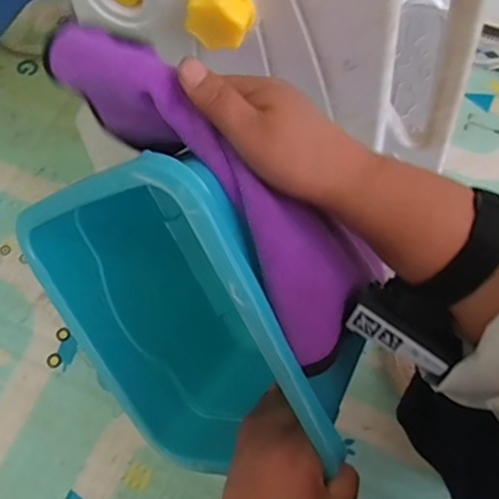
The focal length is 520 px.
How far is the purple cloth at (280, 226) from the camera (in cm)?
31.6
